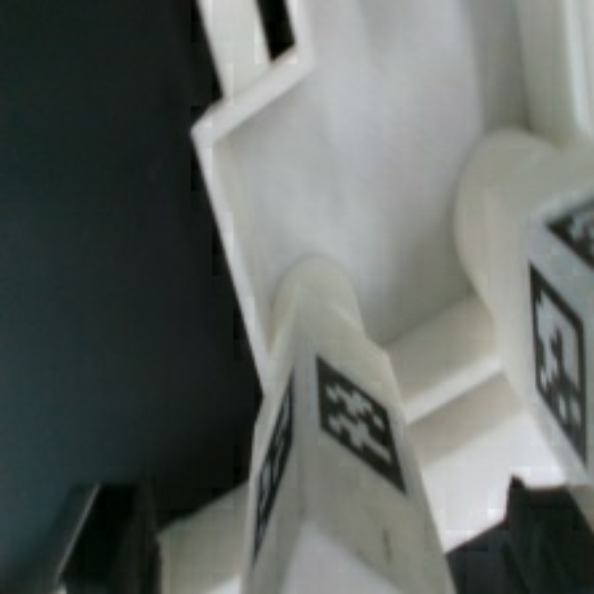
Give the 3D distance separating the surface at (361, 213) and the surface at (523, 250). Give it in cm. A rough figure will do. Just the number.
=> 5
From where this photo was taken, how far away is the surface at (361, 213) (cm)? A rough figure will do. Just the number.
=> 15
Could you check which is nearer to the camera, the surface at (27, 194) or the surface at (277, 407)?
=> surface at (277, 407)
i need the depth for the surface at (316, 290)
Give it in cm. A rough figure will do. Just the number.
=> 13
Of the surface at (452, 118) and the surface at (237, 120), which lies nearer to the camera?
=> surface at (237, 120)
Work out how far the surface at (27, 194) is from the surface at (237, 120). Give it in cm. A rough figure will do. Just the number.
=> 8
